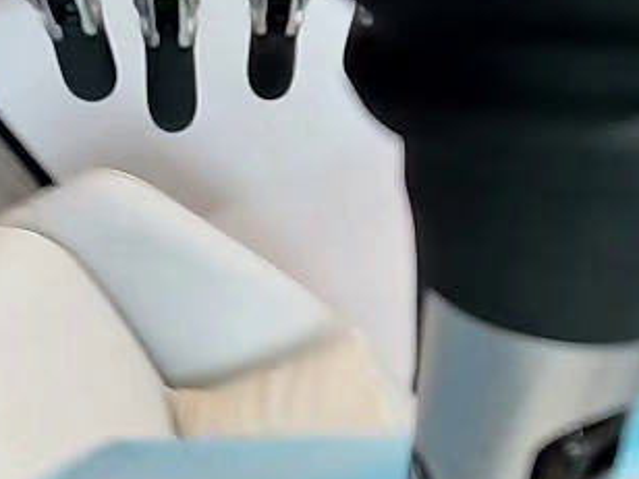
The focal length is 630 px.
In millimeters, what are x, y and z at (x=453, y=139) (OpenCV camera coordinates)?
(11, -8, 54)

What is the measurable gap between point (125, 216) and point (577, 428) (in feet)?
2.73

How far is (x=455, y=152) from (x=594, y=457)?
3.9 cm

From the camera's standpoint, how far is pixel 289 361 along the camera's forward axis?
974 mm

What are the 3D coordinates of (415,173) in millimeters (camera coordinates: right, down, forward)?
(9, -6, 60)

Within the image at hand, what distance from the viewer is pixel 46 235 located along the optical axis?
820 millimetres

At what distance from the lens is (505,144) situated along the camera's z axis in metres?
0.05

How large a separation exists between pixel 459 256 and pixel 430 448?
0.03 meters

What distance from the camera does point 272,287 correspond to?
1.00 meters

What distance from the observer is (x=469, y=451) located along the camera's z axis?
0.238ft

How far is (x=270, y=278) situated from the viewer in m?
1.00

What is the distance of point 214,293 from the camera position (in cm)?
93.7

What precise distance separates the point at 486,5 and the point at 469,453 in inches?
1.88

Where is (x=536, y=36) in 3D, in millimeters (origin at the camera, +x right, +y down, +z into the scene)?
(16, -15, 48)

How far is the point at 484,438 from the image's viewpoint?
71 millimetres

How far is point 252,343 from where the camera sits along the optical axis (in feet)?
3.23

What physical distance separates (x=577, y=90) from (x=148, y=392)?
2.975 ft
